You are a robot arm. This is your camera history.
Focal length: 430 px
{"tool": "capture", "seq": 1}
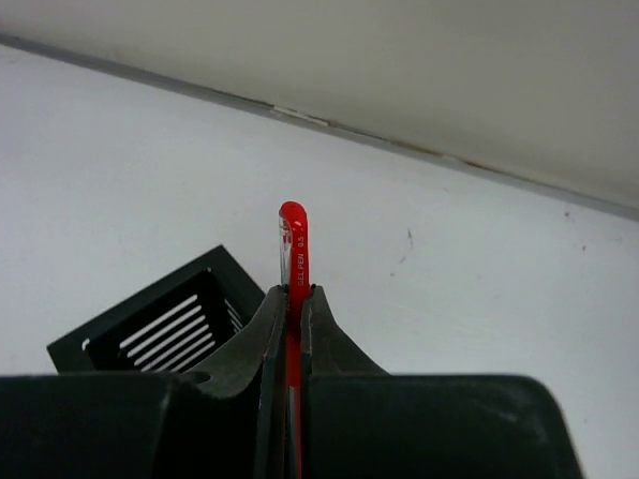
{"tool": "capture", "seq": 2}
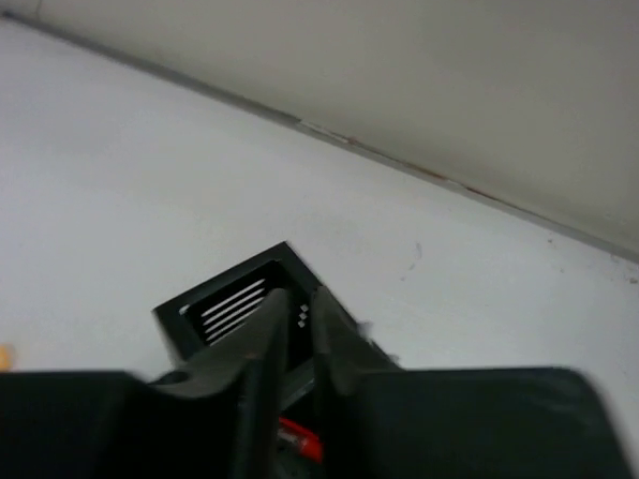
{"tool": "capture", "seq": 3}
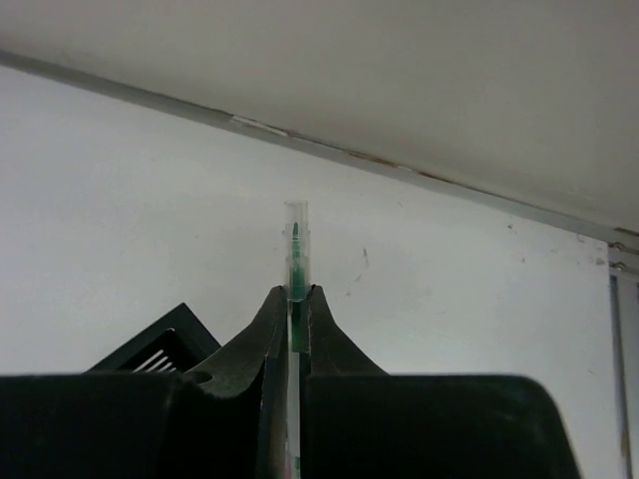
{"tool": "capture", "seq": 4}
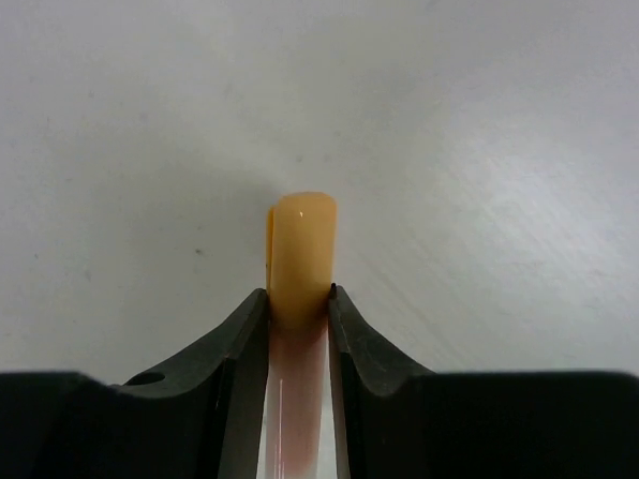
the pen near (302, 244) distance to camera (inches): 5.0
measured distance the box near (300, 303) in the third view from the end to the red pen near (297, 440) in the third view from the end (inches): 3.5
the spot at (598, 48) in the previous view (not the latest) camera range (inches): 14.6
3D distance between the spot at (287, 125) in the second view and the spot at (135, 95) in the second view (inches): 8.9
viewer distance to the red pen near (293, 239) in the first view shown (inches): 5.0
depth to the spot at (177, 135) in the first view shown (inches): 20.1
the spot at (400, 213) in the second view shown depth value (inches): 20.4
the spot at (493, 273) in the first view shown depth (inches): 15.4
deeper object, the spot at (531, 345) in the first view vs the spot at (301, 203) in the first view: spot at (301, 203) in the first view
